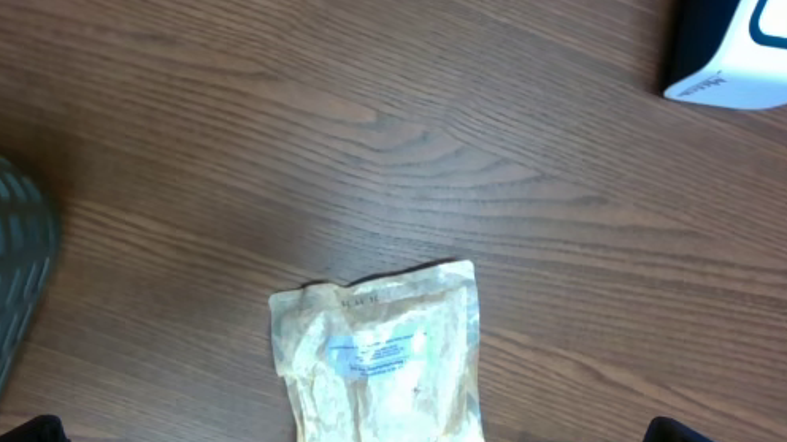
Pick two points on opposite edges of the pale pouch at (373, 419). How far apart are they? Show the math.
Actual size: about 13.4 cm
Endpoints: (299, 429), (478, 406)
Apparent size = sqrt((478 - 299)^2 + (429 - 406)^2) = 180 px
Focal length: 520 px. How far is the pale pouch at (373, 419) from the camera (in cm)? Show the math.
Distance from the camera = focal length * actual size / apparent size = 520 * 13.4 / 180 = 38.7 cm
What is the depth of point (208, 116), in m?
0.357
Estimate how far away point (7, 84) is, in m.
0.344
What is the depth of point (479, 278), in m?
0.387
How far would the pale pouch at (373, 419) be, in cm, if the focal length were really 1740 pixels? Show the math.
Distance from the camera = focal length * actual size / apparent size = 1740 * 13.4 / 180 = 129.5 cm
